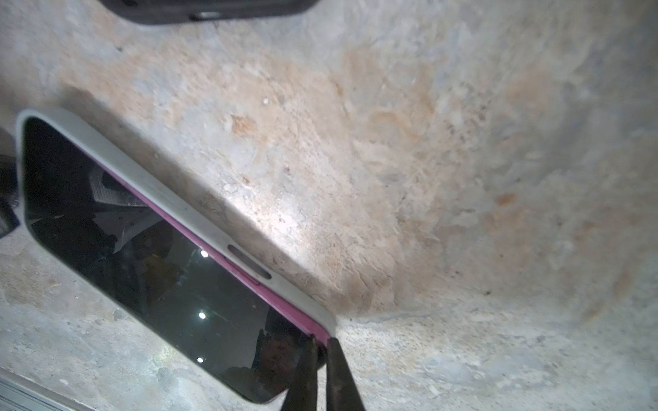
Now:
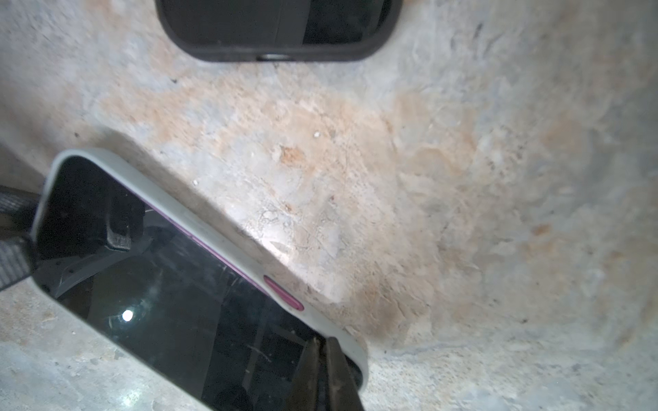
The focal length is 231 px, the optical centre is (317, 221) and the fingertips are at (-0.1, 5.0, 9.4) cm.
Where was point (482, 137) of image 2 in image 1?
[440, 97]
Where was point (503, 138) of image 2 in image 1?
[463, 97]
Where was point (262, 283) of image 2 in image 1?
[225, 252]
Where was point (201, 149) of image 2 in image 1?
[156, 121]
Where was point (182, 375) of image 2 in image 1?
[173, 334]
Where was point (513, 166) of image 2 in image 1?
[475, 129]
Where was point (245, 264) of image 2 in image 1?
[207, 233]
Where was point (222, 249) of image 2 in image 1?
[182, 217]
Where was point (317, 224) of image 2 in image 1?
[275, 196]
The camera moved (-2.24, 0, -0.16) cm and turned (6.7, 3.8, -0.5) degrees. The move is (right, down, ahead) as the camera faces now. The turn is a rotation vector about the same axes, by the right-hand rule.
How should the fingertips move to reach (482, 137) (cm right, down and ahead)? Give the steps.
Match in image 1: (440, 97)
Lens distortion: small
Corrected for the turn = (440, 97) rotated by (-6.7, -3.8, 0.5) degrees = (416, 134)
Disparity in x = 416 - 482 = -66 px
Pixels from centre = 416 - 317 = 99 px
Depth = (focal length * move right - pixels from centre * move ahead) / disparity = (231 * (-2.24) - 99 * (-0.16)) / (-66) = (-517.44 - (-15.84)) / (-66) = -501.6 / (-66) = 7.6 cm
Right of the camera ≈ 5.5 cm
Down from the camera ≈ -2.6 cm
From the fingertips = (right, down, depth) - fingertips = (5.5, -2.6, 7.6) - (-0.1, 5.0, 9.4) = (5.6, -7.6, -1.8) cm
Would closing now pinch that exact spot? no
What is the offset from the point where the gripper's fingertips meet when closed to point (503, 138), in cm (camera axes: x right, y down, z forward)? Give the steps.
Match in image 1: (463, 97)
Lens distortion: small
Corrected for the turn = (463, 97) rotated by (-6.7, -3.8, 0.5) degrees = (437, 135)
Disparity in x = 437 - 503 = -66 px
Pixels from centre = 437 - 317 = 120 px
Depth = (focal length * move right - pixels from centre * move ahead) / disparity = (231 * (-2.24) - 120 * (-0.16)) / (-66) = (-517.44 - (-19.2)) / (-66) = -498.24 / (-66) = 7.5 cm
Right of the camera = (x - centre x) * depth / focal length = (503 - 317) * 7.5 / 231 = 6.0 cm
Down from the camera = (y - centre y) * depth / focal length = (138 - 221) * 7.5 / 231 = -2.7 cm
From the fingertips = (right, down, depth) - fingertips = (6.0, -2.7, 7.5) - (-0.1, 5.0, 9.4) = (6.1, -7.7, -1.9) cm
Would closing now pinch that exact spot? no
